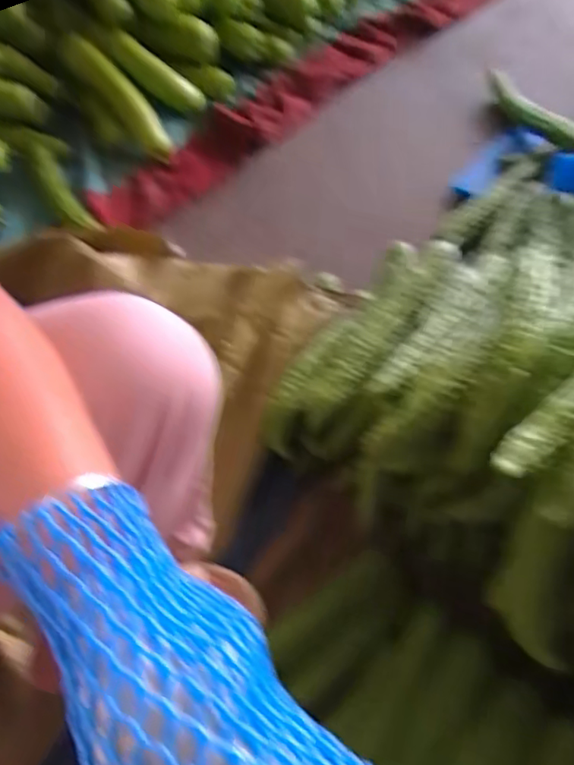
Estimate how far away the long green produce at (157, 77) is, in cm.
107.6
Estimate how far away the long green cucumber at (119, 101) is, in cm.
105.6
